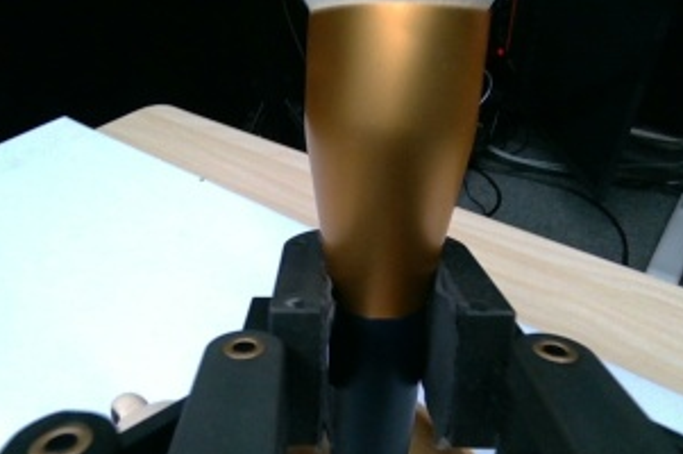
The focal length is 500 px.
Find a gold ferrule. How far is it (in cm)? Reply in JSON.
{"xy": [398, 53], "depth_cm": 6.3}
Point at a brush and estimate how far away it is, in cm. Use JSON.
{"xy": [398, 12], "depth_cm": 6.1}
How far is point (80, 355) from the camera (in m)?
0.246
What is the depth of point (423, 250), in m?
0.079
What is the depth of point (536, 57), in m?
1.419
